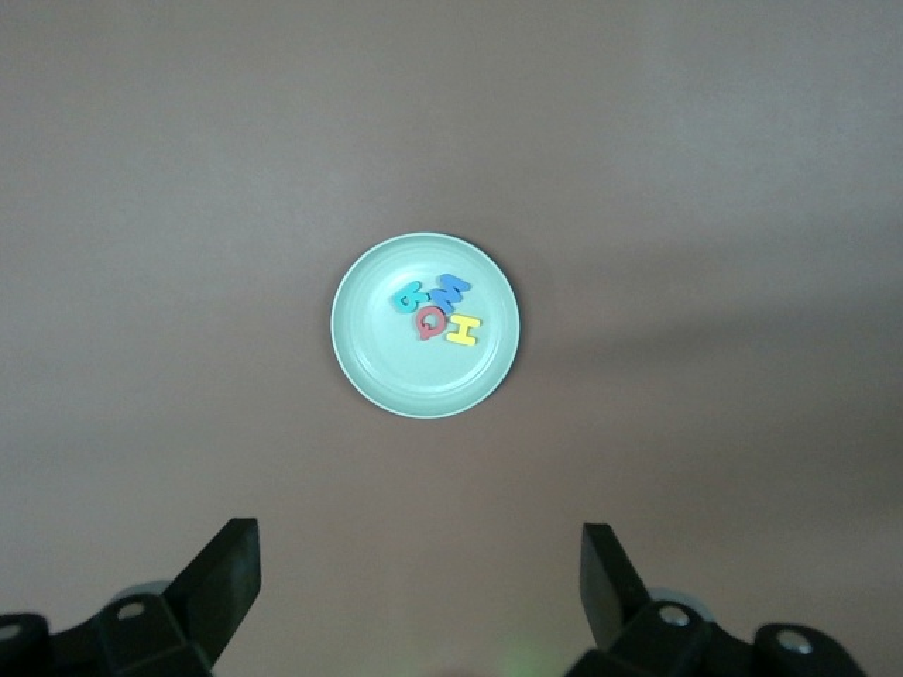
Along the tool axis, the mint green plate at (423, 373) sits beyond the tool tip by 0.446 m.
